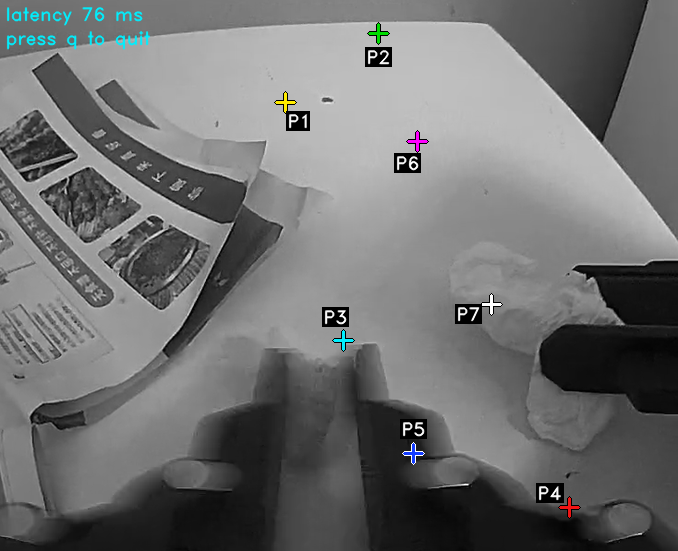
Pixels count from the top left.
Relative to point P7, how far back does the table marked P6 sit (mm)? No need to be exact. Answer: 79
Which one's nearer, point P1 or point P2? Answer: point P1
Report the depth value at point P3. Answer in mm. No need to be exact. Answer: 151
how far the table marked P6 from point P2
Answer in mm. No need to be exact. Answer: 101
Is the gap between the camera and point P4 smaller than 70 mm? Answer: No
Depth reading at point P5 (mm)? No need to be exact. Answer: 91
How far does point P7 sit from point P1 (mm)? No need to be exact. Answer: 135
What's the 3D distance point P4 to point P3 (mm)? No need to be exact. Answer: 73
